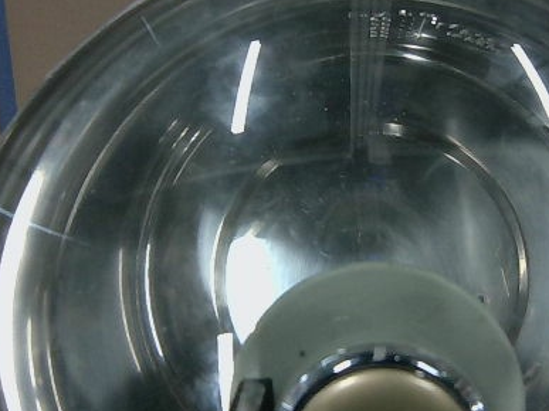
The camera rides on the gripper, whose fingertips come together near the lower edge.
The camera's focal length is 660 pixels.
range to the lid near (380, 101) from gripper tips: 13.6 cm
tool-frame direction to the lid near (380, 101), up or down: up
